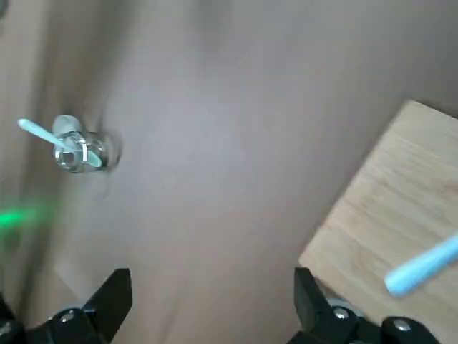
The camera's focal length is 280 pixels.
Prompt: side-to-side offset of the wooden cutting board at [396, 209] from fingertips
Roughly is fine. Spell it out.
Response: Right by twenty centimetres.

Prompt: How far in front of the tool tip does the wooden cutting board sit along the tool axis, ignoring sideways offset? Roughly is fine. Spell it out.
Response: Sixteen centimetres.

